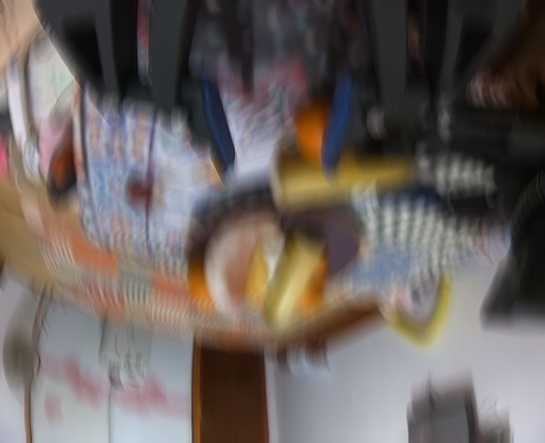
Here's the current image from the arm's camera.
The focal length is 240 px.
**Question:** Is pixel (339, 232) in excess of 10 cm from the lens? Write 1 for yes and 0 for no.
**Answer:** 1

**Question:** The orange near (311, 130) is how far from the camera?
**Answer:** About 13.5 cm.

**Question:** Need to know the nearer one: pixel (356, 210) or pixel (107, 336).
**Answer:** Pixel (356, 210) is closest.

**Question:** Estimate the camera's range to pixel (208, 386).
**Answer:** 205.1 cm from the camera.

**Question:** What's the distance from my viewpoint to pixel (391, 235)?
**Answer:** About 27.3 cm.

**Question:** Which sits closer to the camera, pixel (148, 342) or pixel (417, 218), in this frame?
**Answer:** The closer one is pixel (417, 218).

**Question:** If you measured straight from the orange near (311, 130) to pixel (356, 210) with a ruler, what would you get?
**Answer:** Around 12.6 cm, point to point.

